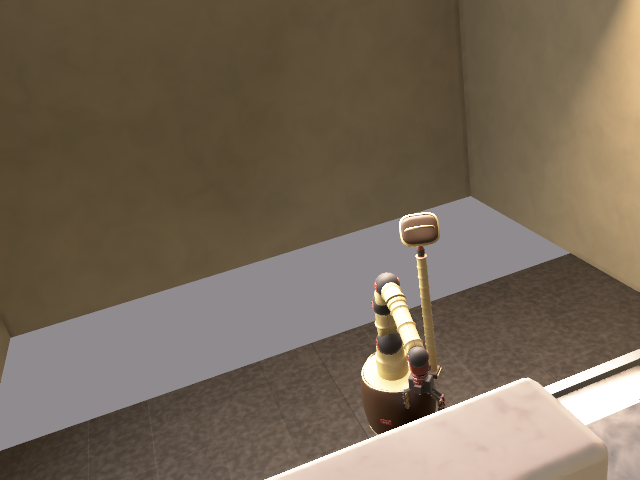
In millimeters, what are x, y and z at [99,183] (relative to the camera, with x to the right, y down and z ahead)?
(-2044, -524, 5694)

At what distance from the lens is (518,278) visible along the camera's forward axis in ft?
17.720

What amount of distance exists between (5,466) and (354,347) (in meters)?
2.669

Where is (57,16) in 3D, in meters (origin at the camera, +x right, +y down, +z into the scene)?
(-2.172, -1.849, 5.083)

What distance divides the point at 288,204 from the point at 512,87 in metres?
2.464

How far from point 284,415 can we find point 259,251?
8.066 ft

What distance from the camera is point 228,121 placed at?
19.263 feet

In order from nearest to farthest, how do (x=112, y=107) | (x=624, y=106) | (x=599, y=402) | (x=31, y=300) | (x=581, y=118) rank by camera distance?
(x=599, y=402)
(x=624, y=106)
(x=581, y=118)
(x=112, y=107)
(x=31, y=300)

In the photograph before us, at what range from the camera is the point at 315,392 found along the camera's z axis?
14.765ft

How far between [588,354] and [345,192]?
3039 millimetres

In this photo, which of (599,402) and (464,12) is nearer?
(599,402)

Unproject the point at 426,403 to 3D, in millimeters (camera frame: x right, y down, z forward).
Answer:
(529, 812, 3050)

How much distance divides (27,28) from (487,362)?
4513 millimetres

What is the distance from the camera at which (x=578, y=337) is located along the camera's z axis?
14.954ft

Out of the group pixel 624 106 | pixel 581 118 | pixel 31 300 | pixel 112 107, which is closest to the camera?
pixel 624 106

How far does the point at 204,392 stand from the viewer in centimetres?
471.5

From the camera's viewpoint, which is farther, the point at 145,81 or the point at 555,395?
the point at 145,81

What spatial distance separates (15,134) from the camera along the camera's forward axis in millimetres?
5309

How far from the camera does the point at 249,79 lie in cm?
578.8

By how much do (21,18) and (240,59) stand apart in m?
1.834

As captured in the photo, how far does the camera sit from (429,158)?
265.64 inches

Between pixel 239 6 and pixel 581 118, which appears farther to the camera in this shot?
pixel 239 6

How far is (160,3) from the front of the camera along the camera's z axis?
17.385 ft
